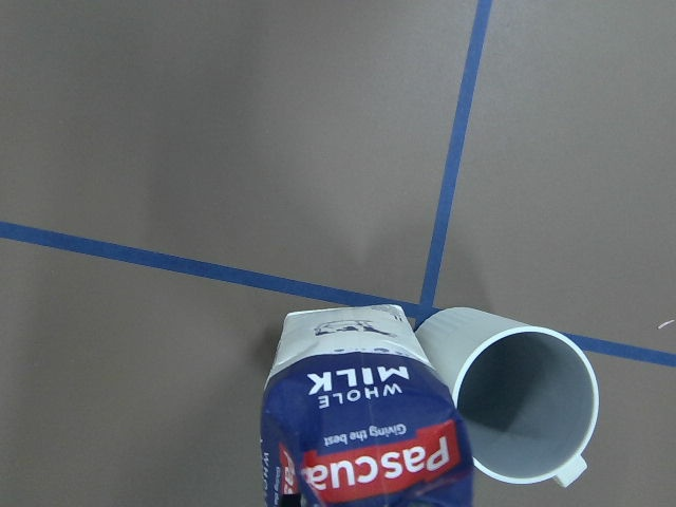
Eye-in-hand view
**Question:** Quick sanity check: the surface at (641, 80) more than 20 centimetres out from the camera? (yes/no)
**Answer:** Yes.

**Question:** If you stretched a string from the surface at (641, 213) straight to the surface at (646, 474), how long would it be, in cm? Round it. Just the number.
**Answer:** 20

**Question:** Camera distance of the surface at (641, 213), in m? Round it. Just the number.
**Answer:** 0.37

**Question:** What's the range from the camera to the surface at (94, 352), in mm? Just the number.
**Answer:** 313

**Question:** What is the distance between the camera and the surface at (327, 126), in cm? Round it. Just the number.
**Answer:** 33

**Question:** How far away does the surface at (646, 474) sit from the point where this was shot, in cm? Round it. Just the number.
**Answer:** 38

